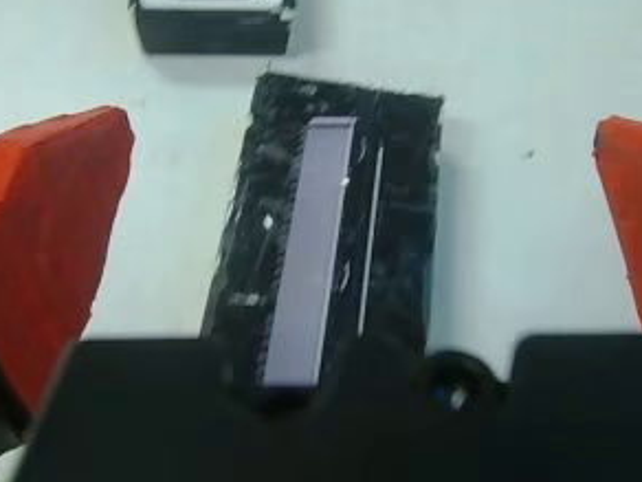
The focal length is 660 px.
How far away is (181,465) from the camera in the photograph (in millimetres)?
52

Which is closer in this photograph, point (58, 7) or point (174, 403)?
point (174, 403)

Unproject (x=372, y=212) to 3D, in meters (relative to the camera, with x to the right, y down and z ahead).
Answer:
(0.013, -0.007, 0.168)

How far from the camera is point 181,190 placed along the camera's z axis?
198mm

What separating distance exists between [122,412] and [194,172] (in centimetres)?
14.9

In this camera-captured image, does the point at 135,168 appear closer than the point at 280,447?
No

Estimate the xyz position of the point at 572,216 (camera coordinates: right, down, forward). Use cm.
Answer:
(7.8, -0.7, 20.0)

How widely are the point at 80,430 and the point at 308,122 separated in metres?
0.131

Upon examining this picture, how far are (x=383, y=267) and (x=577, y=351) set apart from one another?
0.344 ft

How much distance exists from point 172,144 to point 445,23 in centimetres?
10.2

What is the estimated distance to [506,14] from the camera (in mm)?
227

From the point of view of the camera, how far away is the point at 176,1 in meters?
0.193

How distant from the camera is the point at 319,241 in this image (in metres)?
0.164

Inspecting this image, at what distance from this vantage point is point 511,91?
0.215 m

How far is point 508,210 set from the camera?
19.9 centimetres

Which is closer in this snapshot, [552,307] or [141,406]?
[141,406]

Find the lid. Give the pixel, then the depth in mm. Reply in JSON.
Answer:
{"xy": [326, 245], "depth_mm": 164}

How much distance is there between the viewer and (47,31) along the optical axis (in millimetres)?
216
